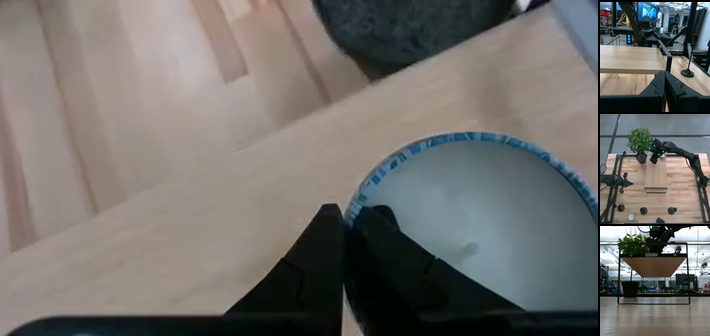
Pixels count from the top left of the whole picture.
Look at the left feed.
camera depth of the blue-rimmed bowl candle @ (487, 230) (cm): 11.3
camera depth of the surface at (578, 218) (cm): 10.7
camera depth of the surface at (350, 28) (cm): 24.9
